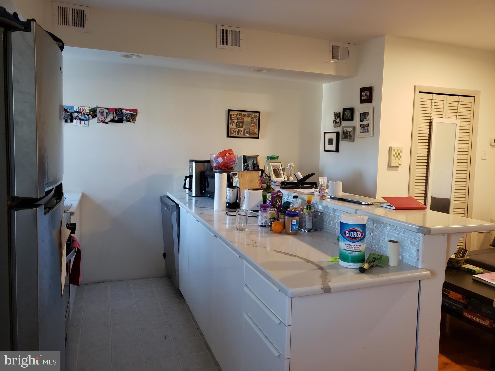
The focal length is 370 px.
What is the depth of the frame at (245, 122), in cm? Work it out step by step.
Opposite edges: (227, 124), (260, 124)
Actual size ~ 35.7 cm
Apparent size = 260 - 227 = 33 px
Depth = focal length * actual size / apparent size = 370 * 35.7 / 33 = 400.3 cm
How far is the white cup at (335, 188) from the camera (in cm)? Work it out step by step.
Opposite edges: (334, 180), (334, 195)
Actual size ~ 9.4 cm
Apparent size = 195 - 180 = 15 px
Depth = focal length * actual size / apparent size = 370 * 9.4 / 15 = 231.9 cm
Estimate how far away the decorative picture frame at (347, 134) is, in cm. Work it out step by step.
Opposite edges: (348, 125), (348, 141)
Actual size ~ 16.8 cm
Apparent size = 141 - 125 = 16 px
Depth = focal length * actual size / apparent size = 370 * 16.8 / 16 = 388.5 cm
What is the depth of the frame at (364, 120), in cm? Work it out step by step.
Opposite edges: (365, 108), (365, 137)
Actual size ~ 29.5 cm
Apparent size = 137 - 108 = 29 px
Depth = focal length * actual size / apparent size = 370 * 29.5 / 29 = 376.4 cm
